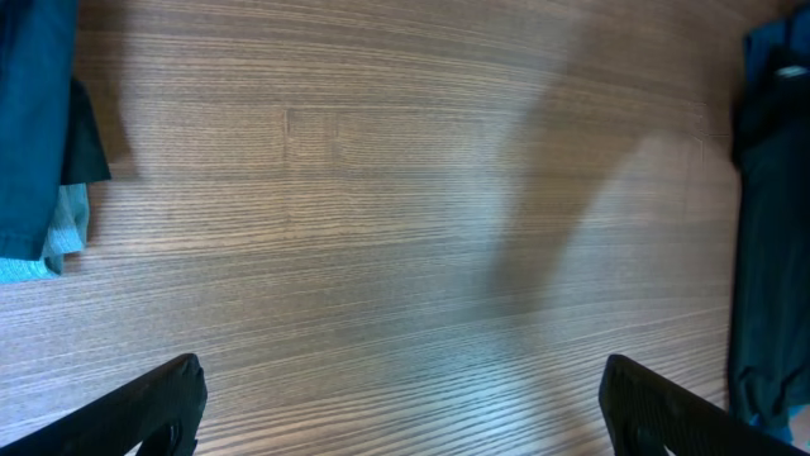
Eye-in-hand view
Relative to the gripper, the pale blue garment near 66,238 is on the left.
